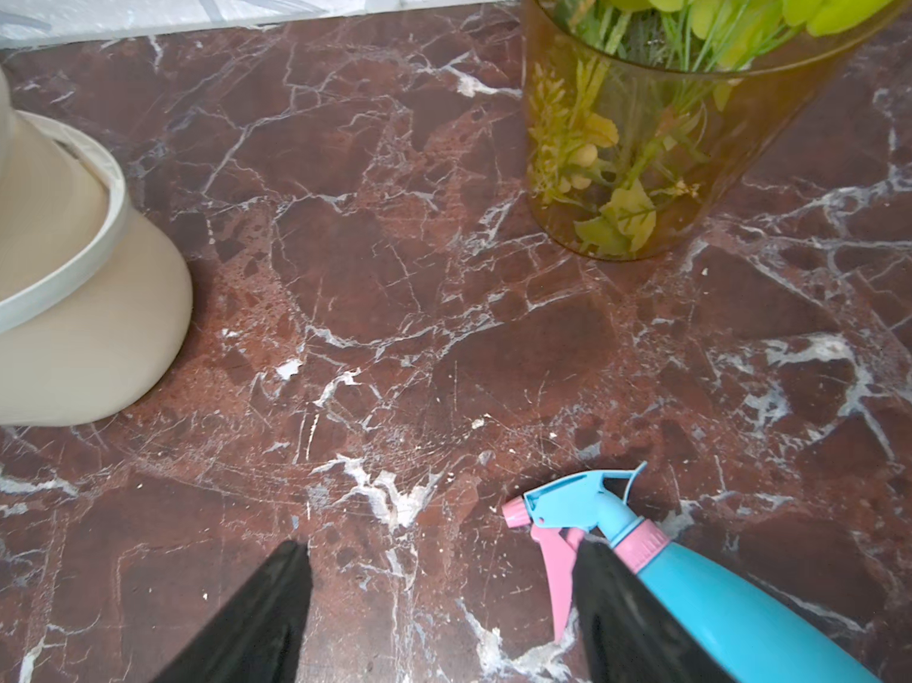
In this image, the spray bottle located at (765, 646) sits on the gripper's right.
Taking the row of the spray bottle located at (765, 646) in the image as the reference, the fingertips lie above it.
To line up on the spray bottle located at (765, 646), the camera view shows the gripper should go down.
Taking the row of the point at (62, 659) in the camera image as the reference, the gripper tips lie above it.
